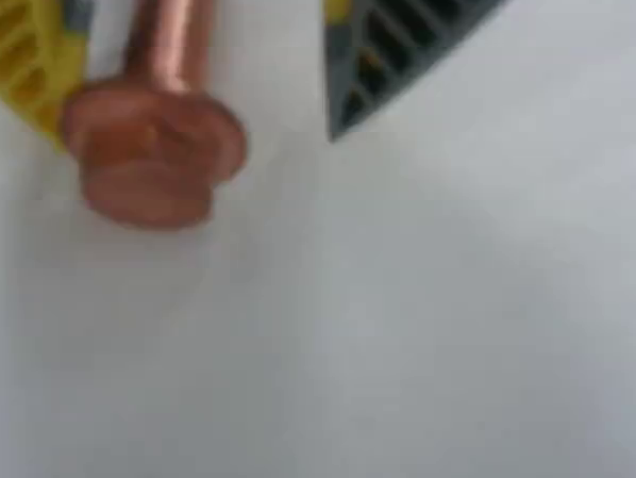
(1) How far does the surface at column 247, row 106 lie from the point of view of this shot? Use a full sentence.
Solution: In this image, the depth of the surface at column 247, row 106 is roughly 13.4 cm.
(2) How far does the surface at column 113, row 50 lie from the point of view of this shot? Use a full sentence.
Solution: In this image, the depth of the surface at column 113, row 50 is roughly 13.2 cm.
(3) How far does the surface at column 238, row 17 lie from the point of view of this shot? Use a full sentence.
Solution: In this image, the depth of the surface at column 238, row 17 is roughly 12.9 cm.
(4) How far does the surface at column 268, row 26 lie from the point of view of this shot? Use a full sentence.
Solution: In this image, the depth of the surface at column 268, row 26 is roughly 12.9 cm.
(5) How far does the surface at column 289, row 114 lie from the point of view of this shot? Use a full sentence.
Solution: In this image, the depth of the surface at column 289, row 114 is roughly 13.4 cm.
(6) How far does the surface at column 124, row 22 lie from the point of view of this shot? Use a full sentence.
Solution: In this image, the depth of the surface at column 124, row 22 is roughly 13.0 cm.
